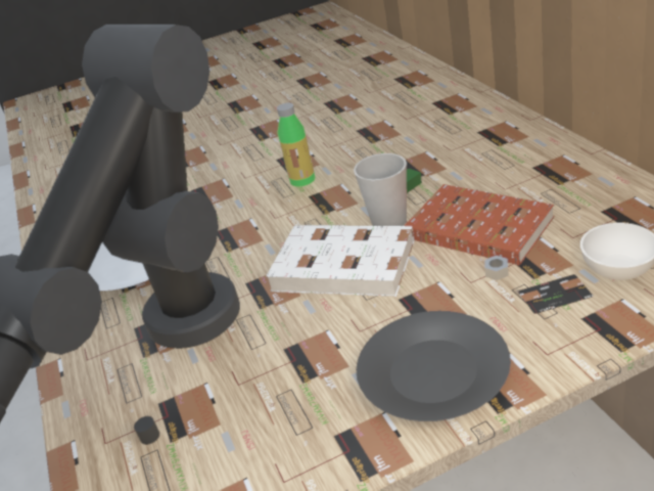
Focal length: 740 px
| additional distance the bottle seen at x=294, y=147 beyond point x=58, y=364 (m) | 0.24 |
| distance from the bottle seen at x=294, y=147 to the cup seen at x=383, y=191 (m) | 0.25 |
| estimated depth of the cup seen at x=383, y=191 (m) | 1.14 |
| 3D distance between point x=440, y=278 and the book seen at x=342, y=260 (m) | 0.15 |
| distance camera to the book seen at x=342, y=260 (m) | 1.10 |
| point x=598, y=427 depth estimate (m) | 1.60 |
